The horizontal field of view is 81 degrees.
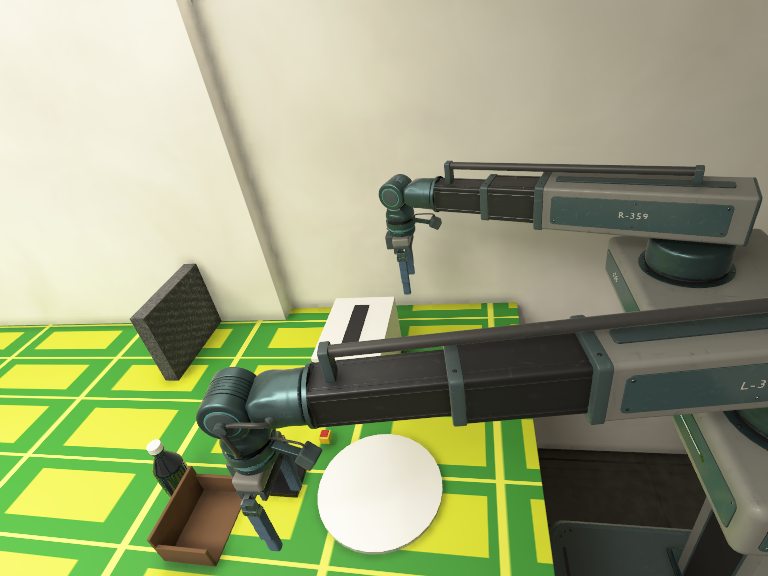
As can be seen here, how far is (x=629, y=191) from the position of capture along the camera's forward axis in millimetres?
748

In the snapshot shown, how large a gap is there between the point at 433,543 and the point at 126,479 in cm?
78.5

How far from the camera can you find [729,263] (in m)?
0.744

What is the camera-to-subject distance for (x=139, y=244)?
59.42 inches

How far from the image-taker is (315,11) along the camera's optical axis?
1.096 meters

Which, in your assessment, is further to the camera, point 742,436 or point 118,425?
point 118,425

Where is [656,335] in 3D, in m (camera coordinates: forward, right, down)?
(0.461, 0.281, 0.049)

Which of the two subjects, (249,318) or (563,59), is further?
(249,318)

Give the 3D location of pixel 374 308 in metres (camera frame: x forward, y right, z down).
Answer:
(1.267, -0.027, 0.058)

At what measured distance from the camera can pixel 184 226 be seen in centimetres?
143.8

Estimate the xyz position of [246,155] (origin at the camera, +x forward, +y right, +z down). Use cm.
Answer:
(134.0, -41.2, -39.7)

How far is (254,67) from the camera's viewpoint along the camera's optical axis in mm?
1193

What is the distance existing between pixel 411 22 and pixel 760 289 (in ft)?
2.990

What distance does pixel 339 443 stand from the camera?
3.678 ft

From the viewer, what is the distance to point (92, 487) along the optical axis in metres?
1.123

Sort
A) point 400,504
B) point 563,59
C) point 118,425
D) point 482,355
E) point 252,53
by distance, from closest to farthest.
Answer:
1. point 482,355
2. point 400,504
3. point 563,59
4. point 252,53
5. point 118,425

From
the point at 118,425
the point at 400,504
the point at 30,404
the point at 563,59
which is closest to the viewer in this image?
the point at 400,504

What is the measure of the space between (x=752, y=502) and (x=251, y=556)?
864 millimetres

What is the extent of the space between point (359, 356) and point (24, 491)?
3.046 ft

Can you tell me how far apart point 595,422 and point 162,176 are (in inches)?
52.47

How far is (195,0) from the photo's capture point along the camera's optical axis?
1123 millimetres

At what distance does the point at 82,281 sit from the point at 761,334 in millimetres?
1917

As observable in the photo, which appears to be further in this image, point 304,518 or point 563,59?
point 563,59
